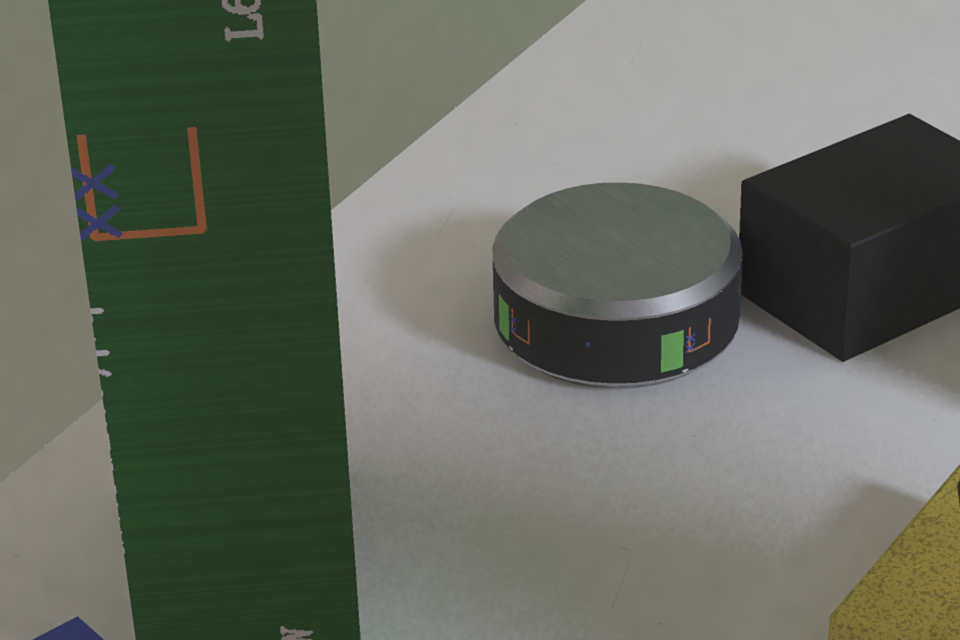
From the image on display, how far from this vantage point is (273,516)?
0.534 m

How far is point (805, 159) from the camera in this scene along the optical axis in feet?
2.730

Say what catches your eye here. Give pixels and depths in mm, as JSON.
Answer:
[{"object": "box", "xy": [857, 237], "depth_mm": 788}]

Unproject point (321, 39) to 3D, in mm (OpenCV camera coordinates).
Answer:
(-201, -356, 3044)

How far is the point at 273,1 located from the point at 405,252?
0.414 meters

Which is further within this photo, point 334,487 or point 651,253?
point 651,253

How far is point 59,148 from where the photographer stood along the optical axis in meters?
2.824

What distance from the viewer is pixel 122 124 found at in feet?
1.563

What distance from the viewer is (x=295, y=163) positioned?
0.485 meters

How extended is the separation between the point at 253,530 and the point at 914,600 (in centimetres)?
21.9

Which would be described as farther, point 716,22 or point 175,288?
point 716,22

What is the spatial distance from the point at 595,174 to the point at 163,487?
421 mm

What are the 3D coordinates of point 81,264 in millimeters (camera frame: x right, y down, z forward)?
(-434, -60, 2607)

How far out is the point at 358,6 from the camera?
312.1cm

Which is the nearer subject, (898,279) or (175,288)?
(175,288)

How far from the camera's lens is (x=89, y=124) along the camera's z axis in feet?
1.561

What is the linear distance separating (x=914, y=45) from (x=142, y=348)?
0.572 m

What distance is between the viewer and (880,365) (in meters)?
0.809
